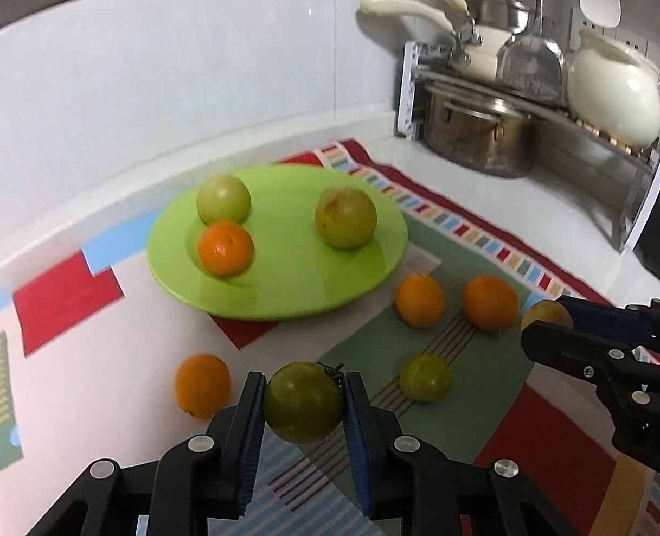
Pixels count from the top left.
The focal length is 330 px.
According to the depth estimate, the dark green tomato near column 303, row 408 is 9.7 cm from the camera.
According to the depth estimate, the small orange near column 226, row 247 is 22.3 cm from the camera.
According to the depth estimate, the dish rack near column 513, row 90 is 34.9 cm from the camera.
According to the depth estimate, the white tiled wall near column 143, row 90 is 24.4 cm from the camera.
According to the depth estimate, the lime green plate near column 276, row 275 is 24.5 cm from the camera.
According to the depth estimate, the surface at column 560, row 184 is 46.9 cm from the camera.
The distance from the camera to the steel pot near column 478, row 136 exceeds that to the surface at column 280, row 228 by 11.3 cm.
